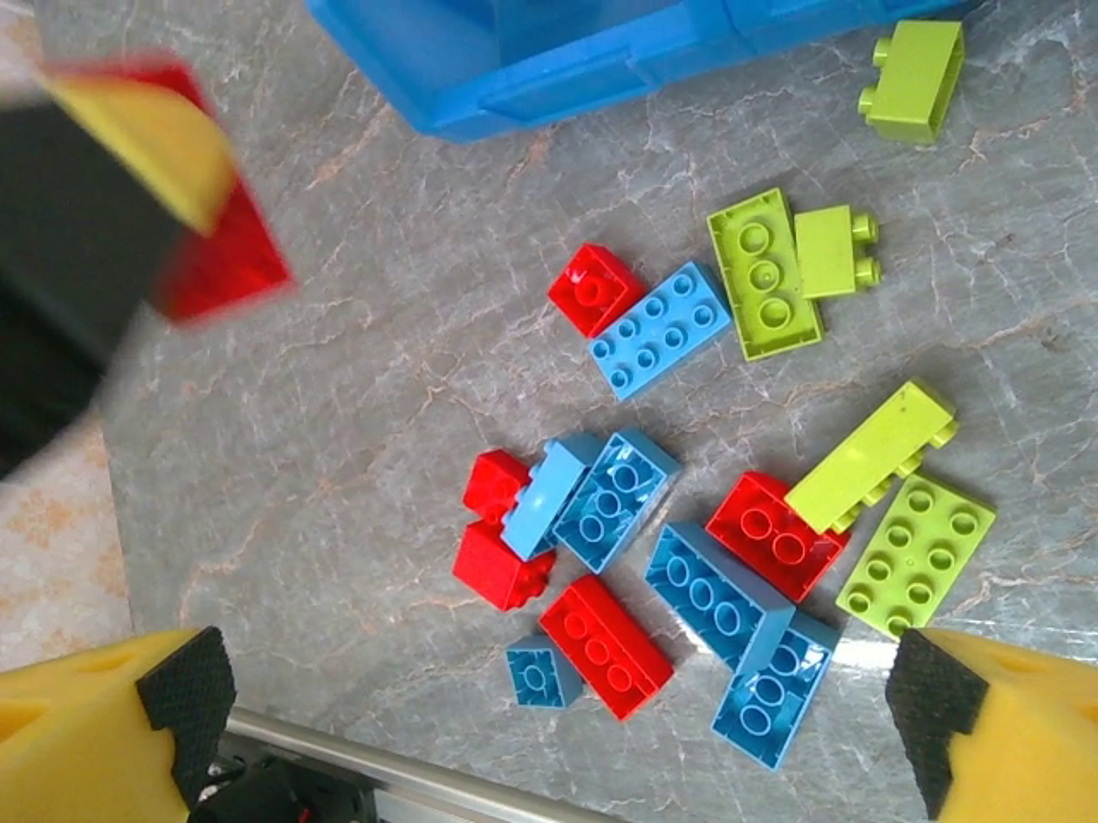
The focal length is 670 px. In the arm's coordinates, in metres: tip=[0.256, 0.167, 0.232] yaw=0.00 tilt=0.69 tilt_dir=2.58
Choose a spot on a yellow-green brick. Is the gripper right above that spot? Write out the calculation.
Yellow-green brick: at (932, 530)
Where the gripper would land: (850, 456)
Gap right in the picture ≈ 0.025 m
Gap up in the picture ≈ -0.029 m
Picture right, in the arm's axes = (cos(yaw), sin(yaw)) = (cos(0.00), sin(0.00)) = (1.000, 0.000)
Picture up, in the arm's axes = (-sin(yaw), cos(yaw)) = (0.000, 1.000)
Move = gap right × picture right + gap up × picture up = 0.025 × (1.000, 0.000) + (-0.029) × (0.000, 1.000) = (0.025, -0.029) m
Target = tip + move = (0.256, 0.167) + (0.025, -0.029) = (0.281, 0.138) m
Distance to move = √(0.025² + (-0.029)²) = 0.038 m
Lined up (within 0.02 m)? 0.038 ≥ 0.02, so no
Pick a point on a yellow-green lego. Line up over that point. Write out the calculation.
Yellow-green lego: at (851, 479)
Where the gripper would land: (850, 456)
Gap right in the picture ≈ 0.000 m
Gap up in the picture ≈ -0.008 m
Picture right, in the arm's axes = (cos(yaw), sin(yaw)) = (cos(0.00), sin(0.00)) = (1.000, 0.000)
Picture up, in the arm's axes = (-sin(yaw), cos(yaw)) = (0.000, 1.000)
Move = gap right × picture right + gap up × picture up = 0.000 × (1.000, 0.000) + (-0.008) × (0.000, 1.000) = (0.000, -0.008) m
Target = tip + move = (0.256, 0.167) + (0.000, -0.008) = (0.256, 0.159) m
Distance to move = √(0.000² + (-0.008)²) = 0.008 m
Lined up to begin with (within 0.02 m)? 0.008 < 0.02, so yes
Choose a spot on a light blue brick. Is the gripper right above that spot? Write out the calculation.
Light blue brick: at (683, 316)
Where the gripper would land: (850, 456)
Gap right in the picture ≈ -0.073 m
Gap up in the picture ≈ 0.053 m
Picture right, in the arm's axes = (cos(yaw), sin(yaw)) = (cos(0.00), sin(0.00)) = (1.000, 0.000)
Picture up, in the arm's axes = (-sin(yaw), cos(yaw)) = (0.000, 1.000)
Move = gap right × picture right + gap up × picture up = -0.073 × (1.000, 0.000) + 0.053 × (0.000, 1.000) = (-0.073, 0.053) m
Target = tip + move = (0.256, 0.167) + (-0.073, 0.053) = (0.183, 0.220) m
Distance to move = √((-0.073)² + 0.053²) = 0.090 m
Lined up (within 0.02 m)? 0.090 ≥ 0.02, so no
